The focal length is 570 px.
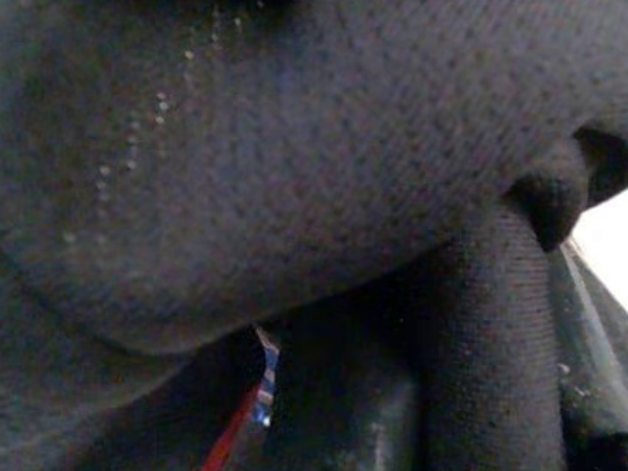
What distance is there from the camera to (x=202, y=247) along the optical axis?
52 millimetres

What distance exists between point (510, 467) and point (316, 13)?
0.149ft

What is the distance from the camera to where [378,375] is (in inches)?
2.30

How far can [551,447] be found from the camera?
5.2cm

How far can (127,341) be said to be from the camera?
0.182 feet

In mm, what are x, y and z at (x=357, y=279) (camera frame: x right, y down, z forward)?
(4, 4, 51)

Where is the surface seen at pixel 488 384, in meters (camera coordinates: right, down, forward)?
(0.016, 0.014, 0.053)

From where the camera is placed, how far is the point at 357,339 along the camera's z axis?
2.45 inches

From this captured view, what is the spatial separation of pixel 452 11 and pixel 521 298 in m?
0.03

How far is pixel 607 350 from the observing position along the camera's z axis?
60mm

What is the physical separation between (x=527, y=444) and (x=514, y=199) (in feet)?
0.07

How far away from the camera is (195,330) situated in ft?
0.18

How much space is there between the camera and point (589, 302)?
63 millimetres

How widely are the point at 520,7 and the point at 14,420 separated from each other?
0.07 metres

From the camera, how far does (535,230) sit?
2.19 inches

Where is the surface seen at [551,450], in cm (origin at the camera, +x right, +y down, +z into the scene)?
(2.2, 2.0, 5.2)
